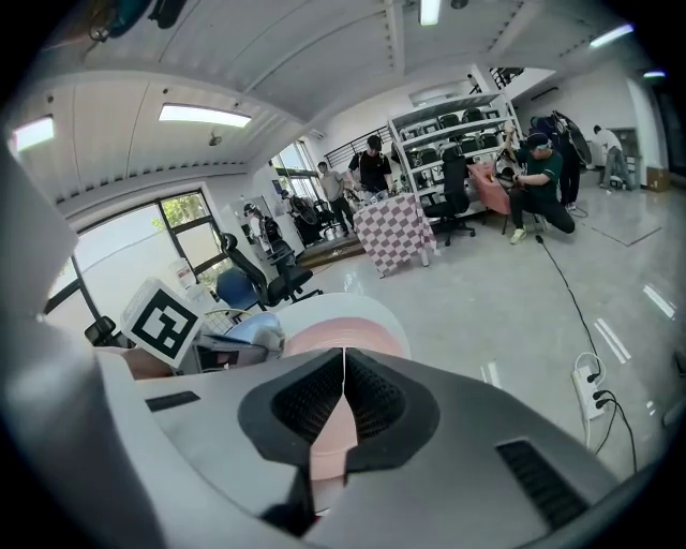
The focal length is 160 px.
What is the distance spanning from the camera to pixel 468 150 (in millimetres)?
1637

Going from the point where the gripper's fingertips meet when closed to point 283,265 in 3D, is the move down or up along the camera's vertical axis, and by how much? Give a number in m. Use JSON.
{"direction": "up", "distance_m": 0.089}

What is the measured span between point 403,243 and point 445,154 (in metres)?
1.481

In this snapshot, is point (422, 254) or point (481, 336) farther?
point (422, 254)

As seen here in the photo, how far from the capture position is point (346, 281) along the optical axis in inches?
81.59

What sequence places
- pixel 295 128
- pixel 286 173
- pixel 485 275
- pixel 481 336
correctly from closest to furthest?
pixel 481 336
pixel 485 275
pixel 295 128
pixel 286 173

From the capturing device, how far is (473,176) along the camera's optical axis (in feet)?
5.321

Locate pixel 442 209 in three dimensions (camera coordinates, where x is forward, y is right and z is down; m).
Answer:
(1.741, 1.187, -0.729)

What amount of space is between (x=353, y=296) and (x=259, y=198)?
11.729 ft

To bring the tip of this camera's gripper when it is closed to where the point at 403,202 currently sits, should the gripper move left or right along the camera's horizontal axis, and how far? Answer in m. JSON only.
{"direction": "right", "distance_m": 0.543}

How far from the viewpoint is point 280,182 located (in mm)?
4195

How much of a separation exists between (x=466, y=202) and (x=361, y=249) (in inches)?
67.32

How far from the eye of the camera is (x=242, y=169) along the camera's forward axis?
3085 millimetres

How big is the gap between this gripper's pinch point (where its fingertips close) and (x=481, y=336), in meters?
1.099

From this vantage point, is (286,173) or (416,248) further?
(286,173)

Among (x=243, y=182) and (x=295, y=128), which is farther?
(x=243, y=182)

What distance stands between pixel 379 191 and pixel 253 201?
98.66 inches

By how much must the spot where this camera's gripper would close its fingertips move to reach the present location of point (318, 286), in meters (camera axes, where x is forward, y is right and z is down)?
(2.157, -0.355, 0.191)

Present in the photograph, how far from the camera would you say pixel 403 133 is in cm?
189.1

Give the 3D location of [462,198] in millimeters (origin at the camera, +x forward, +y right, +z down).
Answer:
(1561, 1372, -822)

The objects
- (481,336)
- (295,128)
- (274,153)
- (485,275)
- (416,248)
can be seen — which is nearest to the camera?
(481,336)

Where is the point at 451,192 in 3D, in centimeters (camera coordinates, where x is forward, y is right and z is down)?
(151.7, 119.2, -85.7)

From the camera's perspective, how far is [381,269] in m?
1.704

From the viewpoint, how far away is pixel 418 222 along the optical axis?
4.630ft

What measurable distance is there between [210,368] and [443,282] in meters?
1.549

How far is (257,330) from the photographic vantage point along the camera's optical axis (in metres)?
0.234

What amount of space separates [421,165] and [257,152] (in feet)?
11.123
